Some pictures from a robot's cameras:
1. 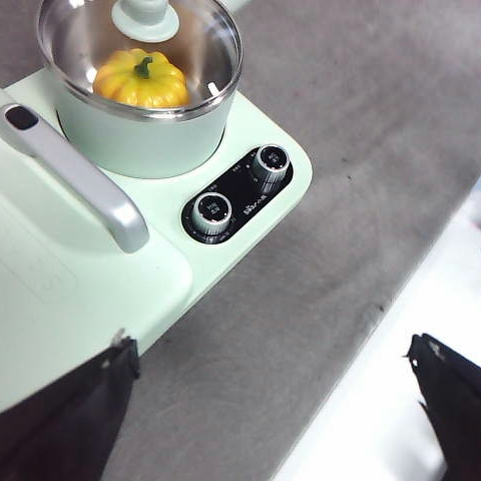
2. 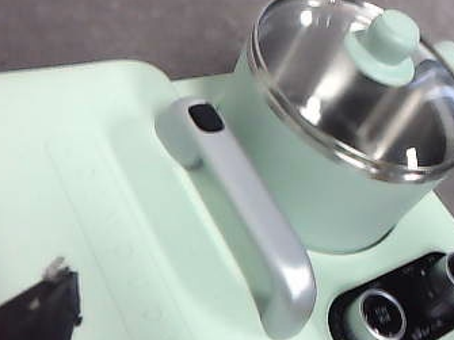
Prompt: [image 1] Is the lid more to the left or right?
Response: left

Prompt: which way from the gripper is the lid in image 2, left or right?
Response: right

